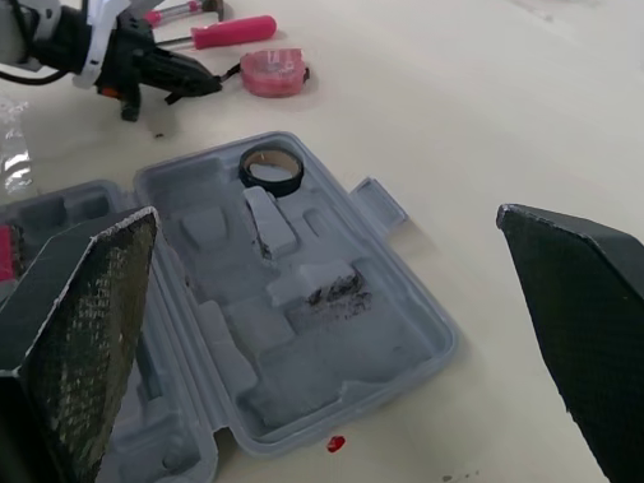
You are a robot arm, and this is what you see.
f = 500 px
Prompt: How far does the camera sit from the black tape roll?
Response: 359 mm

Prompt: Do you know how wide the black tape roll is?
Response: 45 mm

